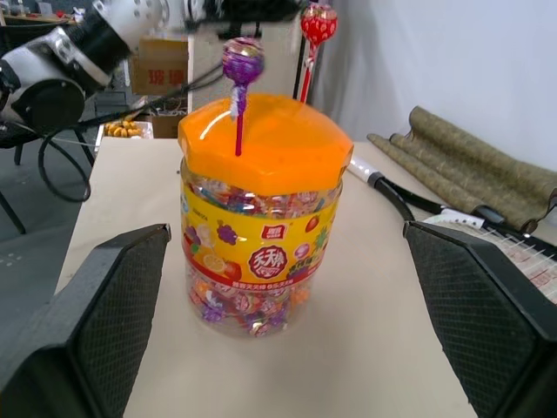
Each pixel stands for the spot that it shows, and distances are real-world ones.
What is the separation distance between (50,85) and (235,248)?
0.765 feet

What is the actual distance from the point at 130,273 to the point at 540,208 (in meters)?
0.722

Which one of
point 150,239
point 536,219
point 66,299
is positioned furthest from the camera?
point 536,219

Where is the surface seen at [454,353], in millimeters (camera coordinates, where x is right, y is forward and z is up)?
(42, 77, -33)

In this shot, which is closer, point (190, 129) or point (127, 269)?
point (127, 269)

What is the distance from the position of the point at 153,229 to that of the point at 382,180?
59.6 cm

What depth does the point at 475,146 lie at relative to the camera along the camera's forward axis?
0.703 m

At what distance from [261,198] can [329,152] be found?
0.063 metres

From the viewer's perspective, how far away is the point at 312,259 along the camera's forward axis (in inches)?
12.54

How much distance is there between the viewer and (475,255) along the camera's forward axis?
0.235 feet

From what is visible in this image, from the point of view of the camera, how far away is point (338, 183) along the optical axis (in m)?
0.280

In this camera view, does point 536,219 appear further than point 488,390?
Yes

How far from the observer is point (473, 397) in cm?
7.0

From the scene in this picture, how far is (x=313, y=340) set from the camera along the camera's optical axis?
0.355 meters

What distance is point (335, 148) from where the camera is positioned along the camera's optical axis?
26.8 cm

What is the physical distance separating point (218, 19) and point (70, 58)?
0.491ft

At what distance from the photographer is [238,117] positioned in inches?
8.91

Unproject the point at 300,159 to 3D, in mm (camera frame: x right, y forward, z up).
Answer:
(21, 248, 35)

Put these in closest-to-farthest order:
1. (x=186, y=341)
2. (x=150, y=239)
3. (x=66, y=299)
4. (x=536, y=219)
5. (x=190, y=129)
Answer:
(x=66, y=299) < (x=150, y=239) < (x=190, y=129) < (x=186, y=341) < (x=536, y=219)

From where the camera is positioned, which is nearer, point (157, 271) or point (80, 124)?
point (157, 271)

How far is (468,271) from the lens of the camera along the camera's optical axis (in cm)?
7.2

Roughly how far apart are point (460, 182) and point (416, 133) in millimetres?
207

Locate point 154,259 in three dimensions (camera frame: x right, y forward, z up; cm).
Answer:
(-3.1, 9.1, -1.4)
